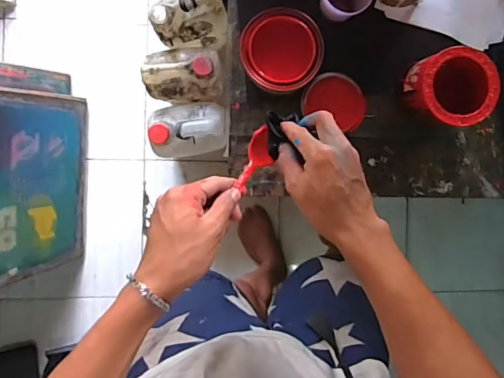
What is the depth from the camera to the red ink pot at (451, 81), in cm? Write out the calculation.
Opposite edges: (402, 88), (501, 88)
Physical size parallel to the image plane ~ 15.4 cm
Apparent size = 501 - 402 = 99 px
Focal length ~ 450 px
Distance = focal length * physical size / apparent size = 450 * 15.4 / 99 = 70.0 cm
